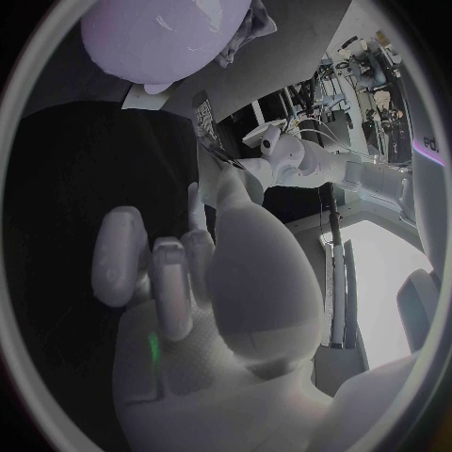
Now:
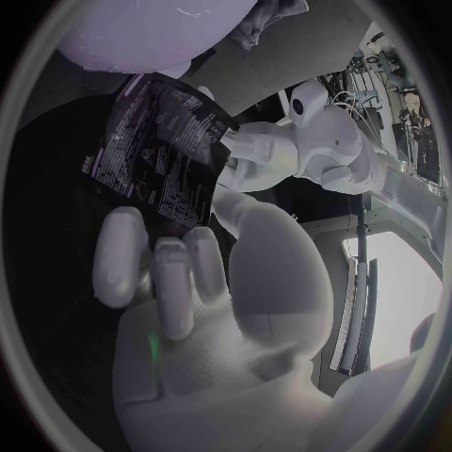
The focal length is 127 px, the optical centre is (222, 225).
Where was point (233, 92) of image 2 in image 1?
[210, 105]
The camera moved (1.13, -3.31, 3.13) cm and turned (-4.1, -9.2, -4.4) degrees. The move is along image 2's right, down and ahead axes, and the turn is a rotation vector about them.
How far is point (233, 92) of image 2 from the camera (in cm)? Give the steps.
In image 1: (210, 105)
Lens distortion: small
With the camera's turn undone = (210, 105) rotated by (4.1, 9.2, 4.4) degrees = (241, 86)
Parallax in x = 241 − 233 = 8 px, too small to triangulate
Depth by eye ≈ 36.1 cm
